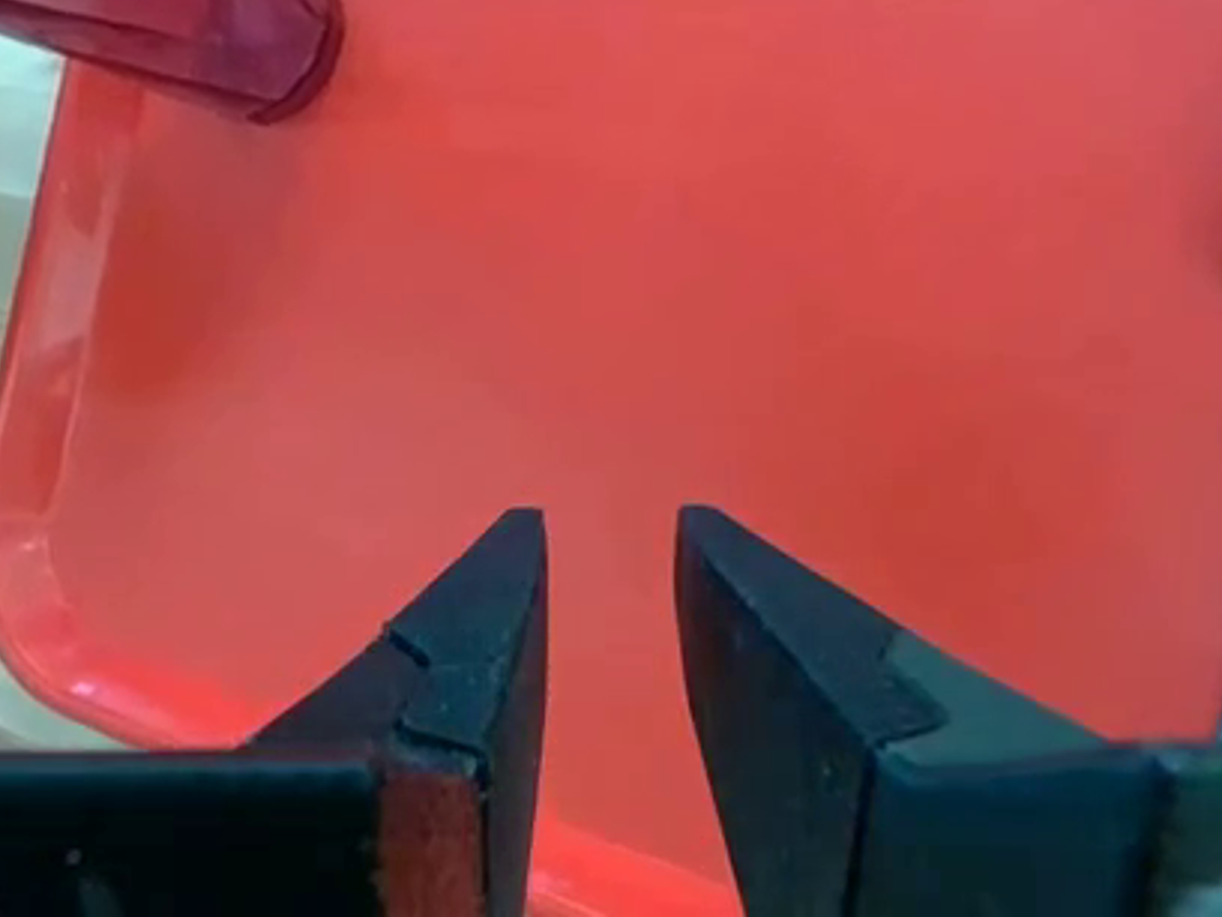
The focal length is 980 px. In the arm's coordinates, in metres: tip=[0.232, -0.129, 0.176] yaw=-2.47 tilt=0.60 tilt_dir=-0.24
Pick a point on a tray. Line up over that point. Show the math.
Tray: pixel (753, 196)
Spot straight below the gripper: (816, 505)
Gap right in the picture: about -0.015 m
Gap up in the picture: about 0.091 m
Picture right, in the arm's axes = (cos(yaw), sin(yaw)) = (cos(-2.47), sin(-2.47)) = (-0.783, -0.622)
Picture up, in the arm's axes = (-sin(yaw), cos(yaw)) = (0.622, -0.783)
Move = gap right * picture right + gap up * picture up = -0.015 * (-0.783, -0.622) + 0.091 * (0.622, -0.783) = (0.068, -0.062) m
Target = tip + move = (0.232, -0.129) + (0.068, -0.062) = (0.300, -0.191) m
Length of the move = sqrt(0.068^2 + (-0.062)^2) = 0.092 m
Lined up before moving (within 0.02 m)? 0.092 >= 0.02, so no
